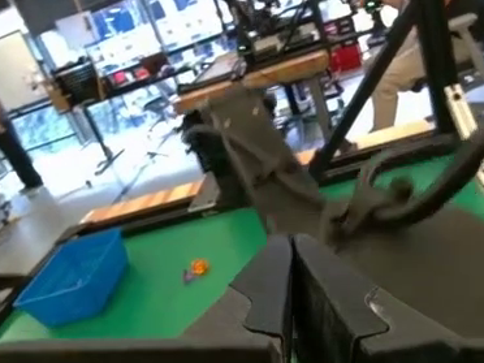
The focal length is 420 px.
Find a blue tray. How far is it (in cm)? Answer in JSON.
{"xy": [65, 295], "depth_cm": 55.6}
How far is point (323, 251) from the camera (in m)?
0.093
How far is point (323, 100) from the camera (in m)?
2.053
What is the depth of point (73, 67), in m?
3.819
